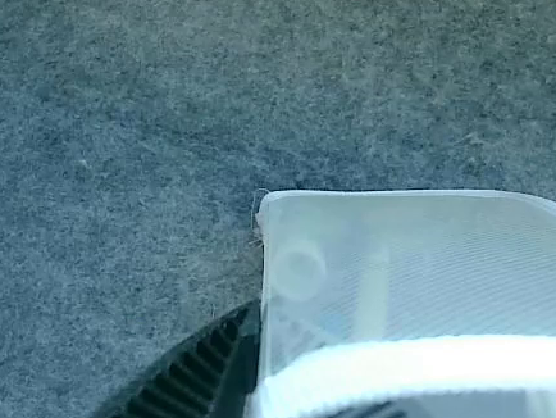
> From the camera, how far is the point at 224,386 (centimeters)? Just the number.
11.0
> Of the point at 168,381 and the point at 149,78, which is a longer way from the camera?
point at 149,78
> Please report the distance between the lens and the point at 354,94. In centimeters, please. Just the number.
29.4
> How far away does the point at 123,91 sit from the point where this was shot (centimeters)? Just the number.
29.5
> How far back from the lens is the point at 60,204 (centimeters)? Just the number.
27.9
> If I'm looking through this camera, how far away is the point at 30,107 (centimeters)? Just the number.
29.2
